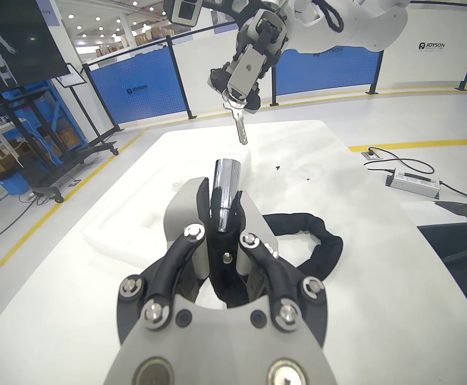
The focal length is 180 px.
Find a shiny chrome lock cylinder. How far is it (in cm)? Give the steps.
Pixel: (224, 175)
Edge pixels: (219, 231), (229, 158)
Apparent size = √((229 - 219)² + (231 - 158)²) = 74 px
Physical size ≈ 5.1 cm
Distance from the camera = focal length × physical size / apparent size = 180 × 5.1 / 74 = 12.4 cm
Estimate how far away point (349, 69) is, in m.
2.353
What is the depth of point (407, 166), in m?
1.199
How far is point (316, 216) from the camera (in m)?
0.283
